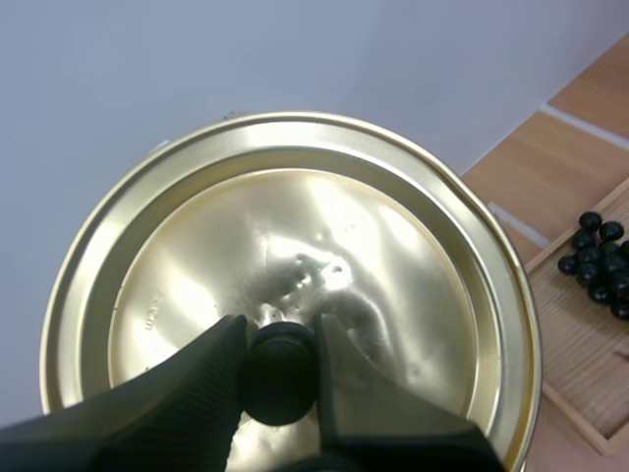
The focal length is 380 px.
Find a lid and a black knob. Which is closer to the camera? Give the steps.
Lid: pixel (273, 216), depth ≈ 14.8 cm
Black knob: pixel (278, 379), depth ≈ 11.2 cm
Comparison: 11.2 < 14.8
Answer: black knob
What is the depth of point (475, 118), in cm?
46.2
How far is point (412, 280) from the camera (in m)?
0.14
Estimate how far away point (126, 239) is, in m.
0.14
